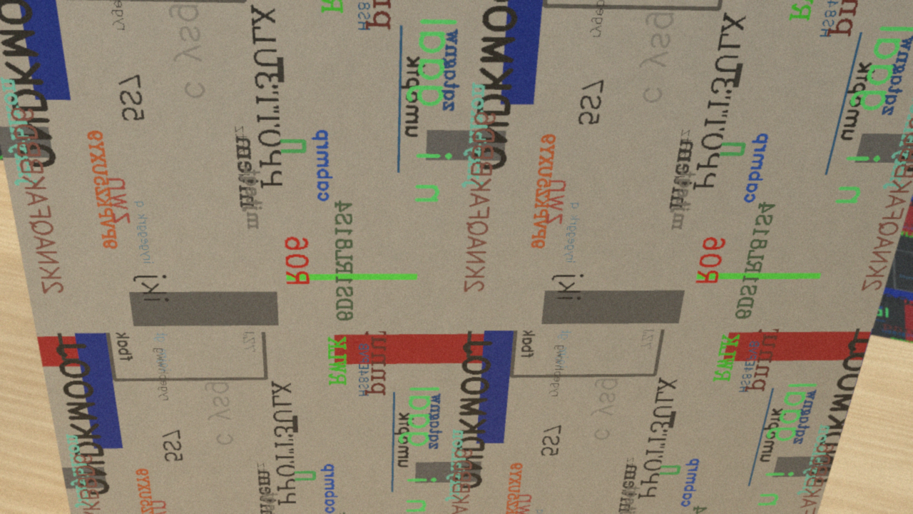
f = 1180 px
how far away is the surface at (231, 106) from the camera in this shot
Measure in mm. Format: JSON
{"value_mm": 203}
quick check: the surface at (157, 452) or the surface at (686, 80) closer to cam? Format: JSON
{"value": "surface at (686, 80)"}
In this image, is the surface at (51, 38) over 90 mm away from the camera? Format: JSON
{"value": true}
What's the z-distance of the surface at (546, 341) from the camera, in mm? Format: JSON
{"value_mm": 236}
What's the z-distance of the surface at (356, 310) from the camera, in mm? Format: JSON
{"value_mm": 229}
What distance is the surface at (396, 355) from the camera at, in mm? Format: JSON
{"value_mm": 235}
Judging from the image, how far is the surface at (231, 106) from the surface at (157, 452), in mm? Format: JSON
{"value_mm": 82}
